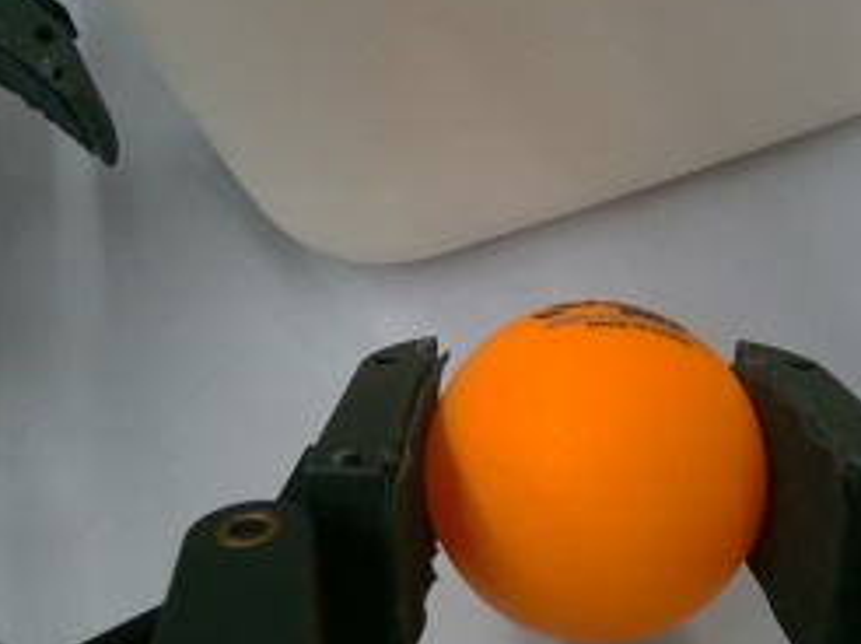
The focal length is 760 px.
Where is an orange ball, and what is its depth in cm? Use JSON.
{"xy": [596, 470], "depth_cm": 6.7}
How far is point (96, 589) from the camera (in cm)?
14.7
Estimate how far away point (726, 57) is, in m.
0.135
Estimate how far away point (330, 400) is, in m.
0.160
